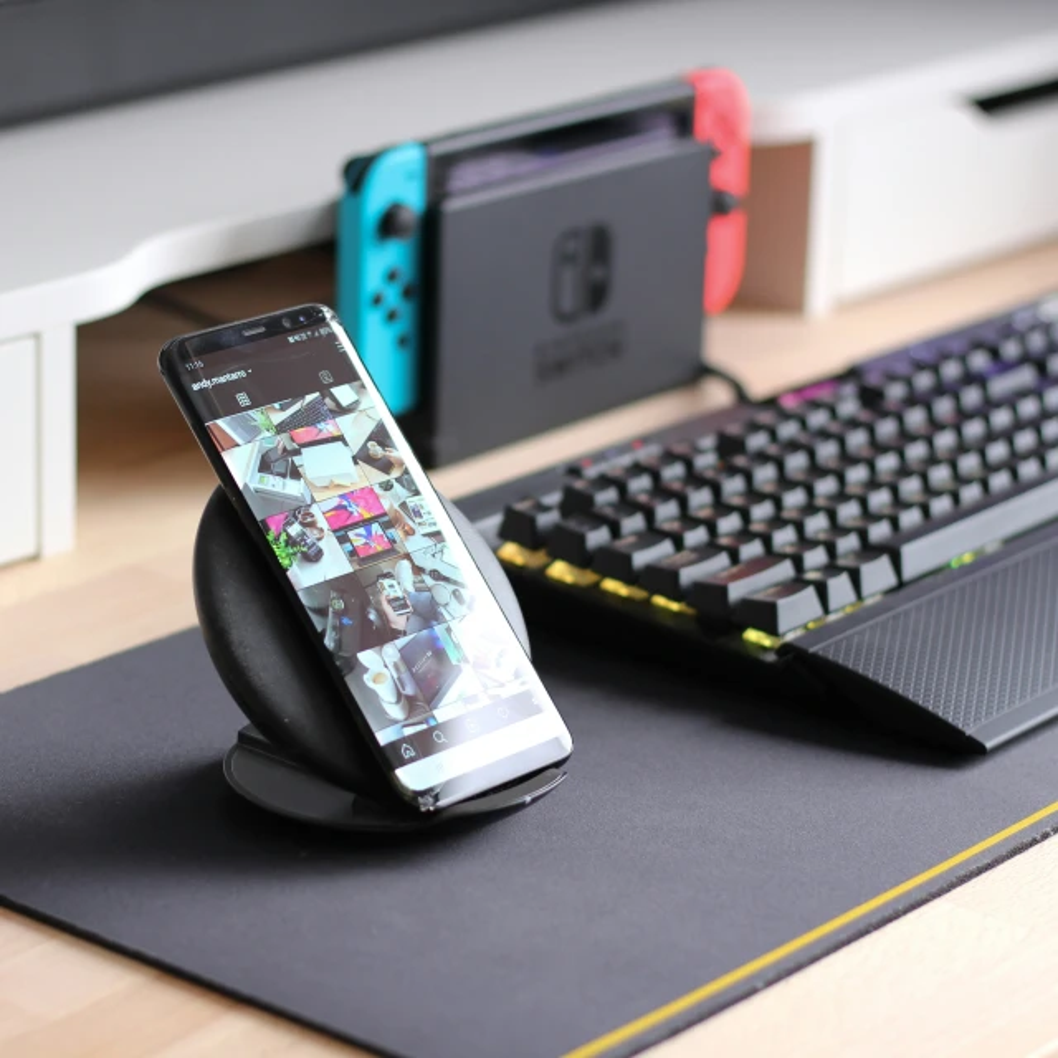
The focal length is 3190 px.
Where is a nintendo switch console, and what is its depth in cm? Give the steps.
Pixel: (546, 258)
Endpoints: (364, 357), (748, 149)
Size in pixels = √((748 − 364)² + (357 − 149)²) = 437 px
Actual size ≈ 15.8 cm
Distance from the camera = focal length × actual size / size in pixels = 3190 × 15.8 / 437 = 115.3 cm
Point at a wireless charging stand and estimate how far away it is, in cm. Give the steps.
Pixel: (306, 700)
Endpoints: (197, 534), (425, 825)
Size in pixels = √((425 − 197)² + (825 − 534)²) = 370 px
Actual size ≈ 10.0 cm
Distance from the camera = focal length × actual size / size in pixels = 3190 × 10.0 / 370 = 86.2 cm
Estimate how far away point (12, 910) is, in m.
0.843
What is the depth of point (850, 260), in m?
1.326
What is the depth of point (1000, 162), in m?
1.371
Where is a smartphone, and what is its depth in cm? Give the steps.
Pixel: (362, 548)
Endpoints: (228, 324), (501, 786)
Size in pixels = √((501 − 228)² + (786 − 324)²) = 537 px
Actual size ≈ 14.8 cm
Distance from the camera = focal length × actual size / size in pixels = 3190 × 14.8 / 537 = 87.9 cm
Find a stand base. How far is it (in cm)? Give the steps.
Pixel: (351, 807)
Endpoints: (225, 777), (549, 791)
Size in pixels = √((549 − 225)² + (791 − 777)²) = 324 px
Actual size ≈ 8.9 cm
Distance from the camera = focal length × actual size / size in pixels = 3190 × 8.9 / 324 = 87.6 cm
